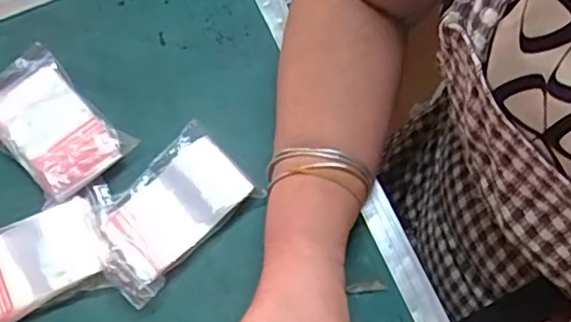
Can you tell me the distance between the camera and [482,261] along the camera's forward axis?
1.301ft

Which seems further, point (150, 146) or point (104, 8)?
point (104, 8)

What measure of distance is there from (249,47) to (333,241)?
0.177 meters

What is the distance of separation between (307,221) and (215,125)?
4.76 inches

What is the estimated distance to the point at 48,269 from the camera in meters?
0.386

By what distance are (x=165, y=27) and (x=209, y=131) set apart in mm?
97

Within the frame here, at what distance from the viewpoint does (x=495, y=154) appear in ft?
1.000

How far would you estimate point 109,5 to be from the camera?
18.63 inches

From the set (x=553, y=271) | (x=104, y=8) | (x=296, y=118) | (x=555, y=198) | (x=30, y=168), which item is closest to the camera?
(x=555, y=198)

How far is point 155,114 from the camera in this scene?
0.435 m

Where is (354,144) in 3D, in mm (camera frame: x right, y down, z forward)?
(42, -10, 370)

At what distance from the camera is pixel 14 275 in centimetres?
38.8

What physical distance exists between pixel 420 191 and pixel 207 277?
203 mm

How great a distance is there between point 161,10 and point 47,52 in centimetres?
8.9

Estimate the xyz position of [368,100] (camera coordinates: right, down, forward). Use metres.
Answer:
(0.051, -0.037, 0.374)

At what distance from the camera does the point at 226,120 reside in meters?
0.435

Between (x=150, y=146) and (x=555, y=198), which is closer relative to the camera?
(x=555, y=198)

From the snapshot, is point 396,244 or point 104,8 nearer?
point 396,244

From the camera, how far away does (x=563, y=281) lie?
12.38 inches

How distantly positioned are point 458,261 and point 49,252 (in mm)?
276

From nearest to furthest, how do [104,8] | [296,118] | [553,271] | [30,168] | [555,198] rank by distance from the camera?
[555,198] < [553,271] < [296,118] < [30,168] < [104,8]

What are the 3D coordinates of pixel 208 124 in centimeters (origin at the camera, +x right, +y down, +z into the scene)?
(-5.4, -2.5, 43.0)

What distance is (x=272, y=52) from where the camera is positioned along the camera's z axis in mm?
456
